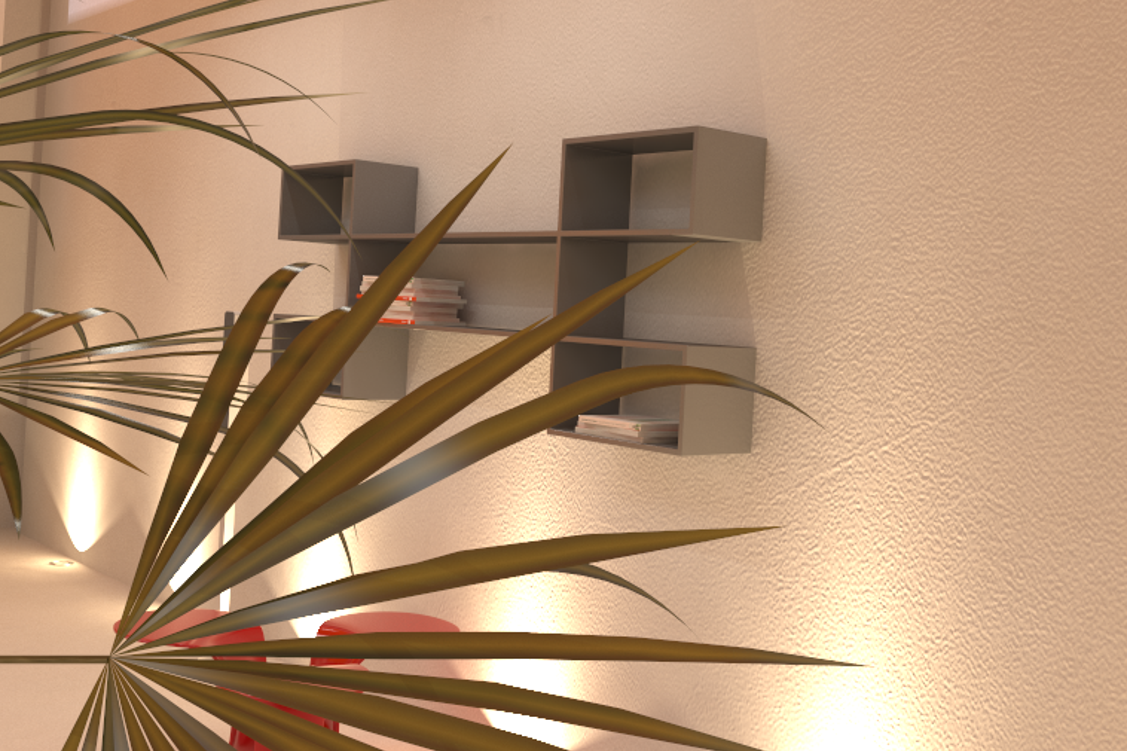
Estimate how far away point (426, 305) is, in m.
4.20
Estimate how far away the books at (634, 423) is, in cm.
340.8
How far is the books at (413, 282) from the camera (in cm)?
420.6
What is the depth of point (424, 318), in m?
4.19
